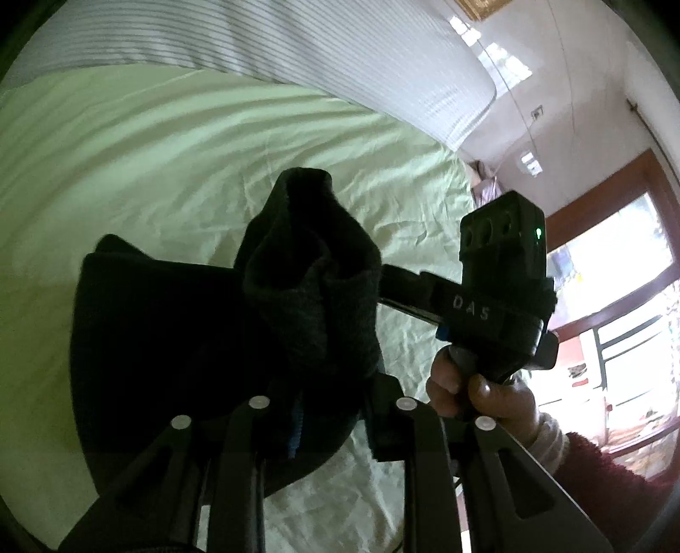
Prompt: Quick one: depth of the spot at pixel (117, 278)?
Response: approx. 12.7 cm

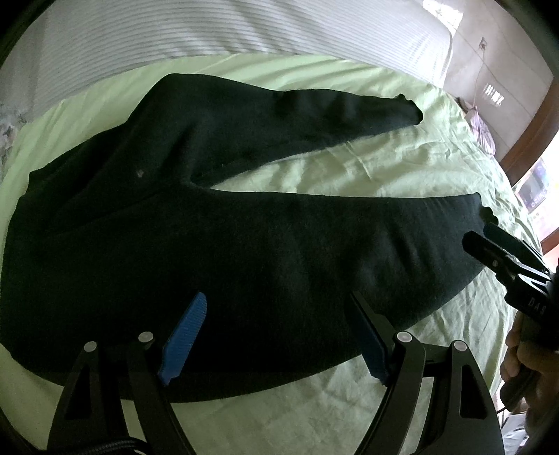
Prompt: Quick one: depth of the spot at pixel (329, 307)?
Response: approx. 16.3 cm

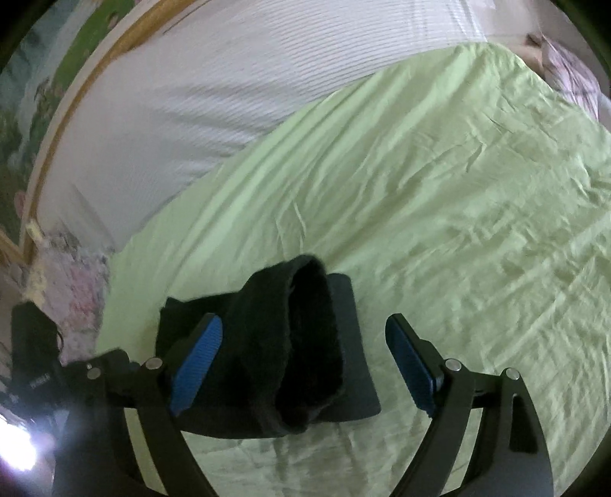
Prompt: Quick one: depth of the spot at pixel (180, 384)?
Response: approx. 6.4 cm

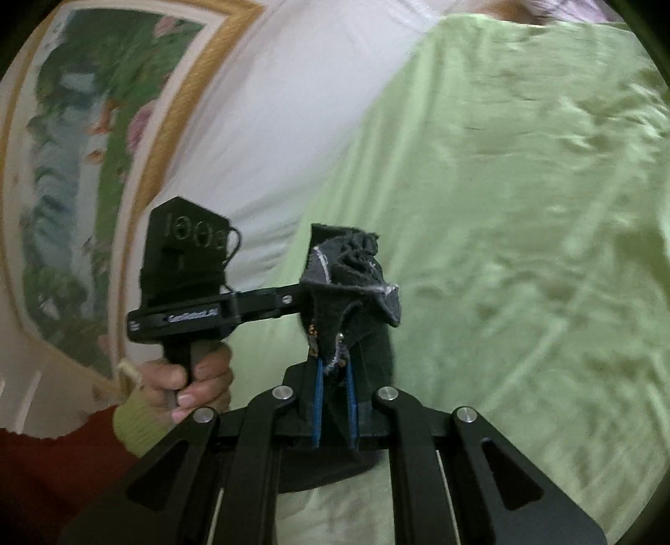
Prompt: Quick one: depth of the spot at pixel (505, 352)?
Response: approx. 15.5 cm

